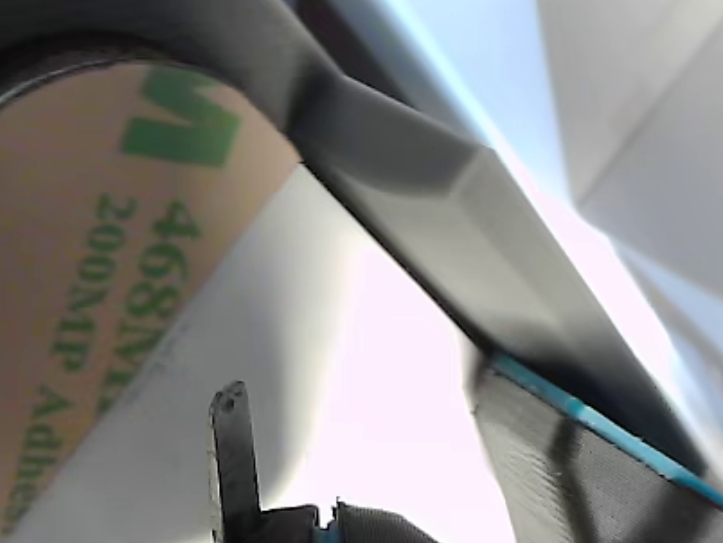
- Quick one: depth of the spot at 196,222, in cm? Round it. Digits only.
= 11
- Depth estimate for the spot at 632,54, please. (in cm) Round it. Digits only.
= 32
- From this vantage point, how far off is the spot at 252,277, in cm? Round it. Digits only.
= 12
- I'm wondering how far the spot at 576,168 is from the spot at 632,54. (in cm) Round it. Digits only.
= 3
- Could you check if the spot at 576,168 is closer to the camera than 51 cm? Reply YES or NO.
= YES
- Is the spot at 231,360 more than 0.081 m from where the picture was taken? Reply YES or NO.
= YES
